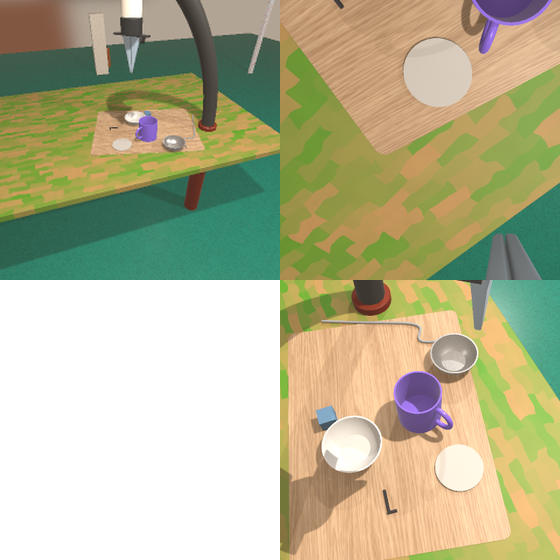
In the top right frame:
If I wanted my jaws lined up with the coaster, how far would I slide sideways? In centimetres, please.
4.6 centimetres to the left.
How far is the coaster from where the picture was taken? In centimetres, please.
Around 41.7 centimetres.
